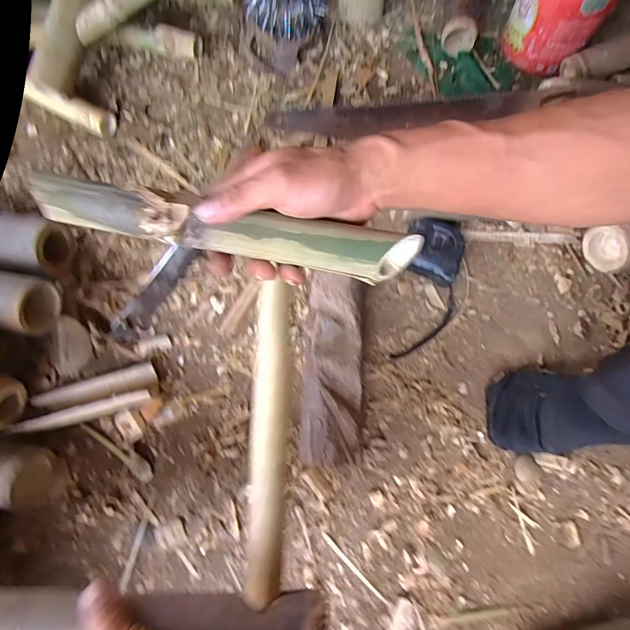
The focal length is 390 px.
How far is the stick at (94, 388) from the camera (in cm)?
50.6
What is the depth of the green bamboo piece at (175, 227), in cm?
28.3
